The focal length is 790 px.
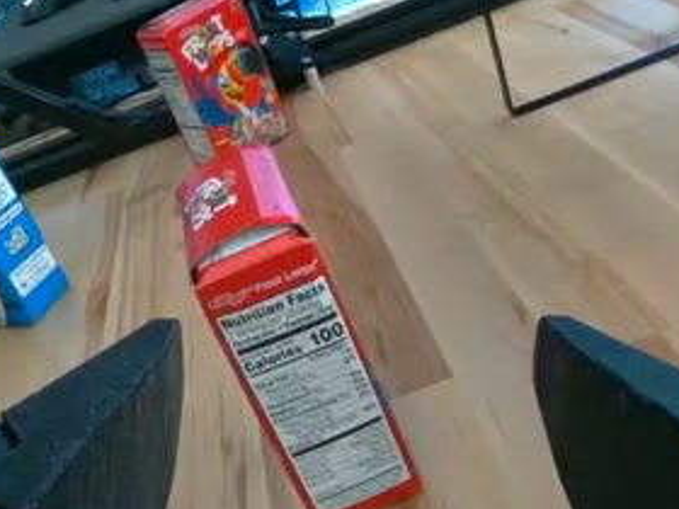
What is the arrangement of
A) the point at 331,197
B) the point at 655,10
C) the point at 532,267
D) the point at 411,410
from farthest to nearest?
the point at 655,10 > the point at 331,197 > the point at 532,267 > the point at 411,410

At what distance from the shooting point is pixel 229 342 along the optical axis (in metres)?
0.244

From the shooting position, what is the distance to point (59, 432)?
0.235 ft

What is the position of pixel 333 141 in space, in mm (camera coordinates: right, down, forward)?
(-5, -87, 602)

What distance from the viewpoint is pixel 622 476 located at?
85mm

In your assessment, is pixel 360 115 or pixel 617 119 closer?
pixel 617 119

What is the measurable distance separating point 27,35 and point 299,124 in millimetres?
665

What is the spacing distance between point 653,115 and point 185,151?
15.16 inches

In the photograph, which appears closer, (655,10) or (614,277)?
(614,277)

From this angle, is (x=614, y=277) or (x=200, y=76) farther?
(x=200, y=76)

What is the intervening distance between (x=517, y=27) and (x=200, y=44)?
27.8 centimetres

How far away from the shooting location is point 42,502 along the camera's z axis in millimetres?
62

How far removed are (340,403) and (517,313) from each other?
130 millimetres

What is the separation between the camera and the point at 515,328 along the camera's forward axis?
1.176 ft

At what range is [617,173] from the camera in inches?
17.17

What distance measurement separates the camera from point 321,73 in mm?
745

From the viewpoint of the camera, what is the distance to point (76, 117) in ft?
2.347

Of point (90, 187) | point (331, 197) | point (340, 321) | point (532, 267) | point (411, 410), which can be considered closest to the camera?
point (340, 321)

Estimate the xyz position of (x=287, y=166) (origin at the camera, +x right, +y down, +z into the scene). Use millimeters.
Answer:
(-40, -67, 589)

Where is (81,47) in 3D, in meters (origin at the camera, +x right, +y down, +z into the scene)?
(-0.355, -0.285, 1.047)

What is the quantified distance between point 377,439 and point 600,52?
1.341 feet

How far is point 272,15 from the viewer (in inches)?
29.57

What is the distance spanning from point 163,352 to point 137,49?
1.058m
